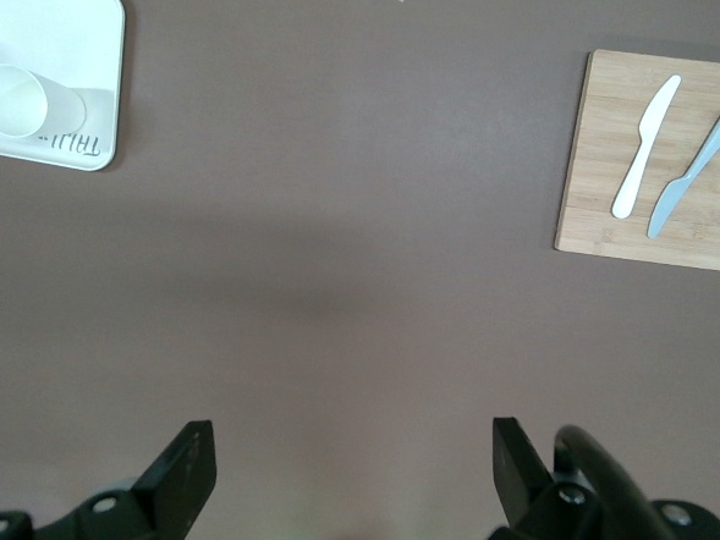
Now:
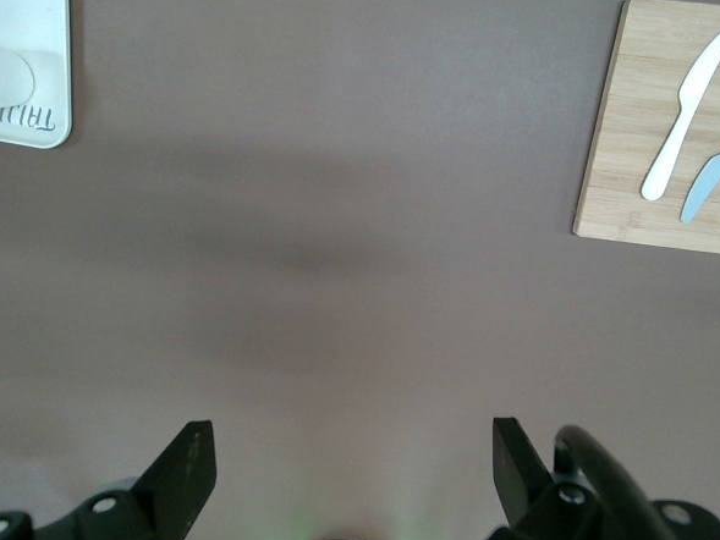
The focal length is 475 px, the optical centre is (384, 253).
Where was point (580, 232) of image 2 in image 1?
[560, 247]
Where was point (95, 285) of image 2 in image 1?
[124, 295]
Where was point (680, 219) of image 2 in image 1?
[647, 235]
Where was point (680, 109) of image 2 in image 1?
[640, 141]
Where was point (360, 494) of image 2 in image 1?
[362, 500]
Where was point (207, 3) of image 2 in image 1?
[239, 50]
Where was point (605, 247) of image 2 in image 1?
[583, 261]
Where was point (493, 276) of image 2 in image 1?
[485, 287]
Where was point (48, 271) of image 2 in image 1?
[81, 282]
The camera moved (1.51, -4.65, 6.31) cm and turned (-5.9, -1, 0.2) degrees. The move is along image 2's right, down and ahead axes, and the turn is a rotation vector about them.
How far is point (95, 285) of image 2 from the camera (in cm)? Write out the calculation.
Match in image 1: (124, 295)
Lens distortion: small
With the camera's turn undone = (124, 295) rotated by (5.9, 1, -0.2) degrees = (136, 247)
Parallax in x = 136 - 95 = 41 px
Pixels from centre = 136 - 384 = -248 px
Depth = (focal length * move right - pixels from centre * move ahead) / parallax = (475 * 1.51 - (-248) * 6.31) / 41 = (717.25 - (-1564.88)) / 41 = 2282.13 / 41 = 55.7 cm
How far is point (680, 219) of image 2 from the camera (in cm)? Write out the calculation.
Match in image 1: (647, 235)
Lens distortion: small
With the camera's turn undone = (647, 235) rotated by (5.9, 1, -0.2) degrees = (660, 184)
Parallax in y = 184 - 219 = -35 px
Pixels from centre = 184 - 253 = -69 px
Depth = (focal length * move down - pixels from centre * move ahead) / parallax = (475 * (-4.65) - (-69) * 6.31) / (-35) = (-2208.75 - (-435.39)) / (-35) = -1773.36 / (-35) = 50.7 cm
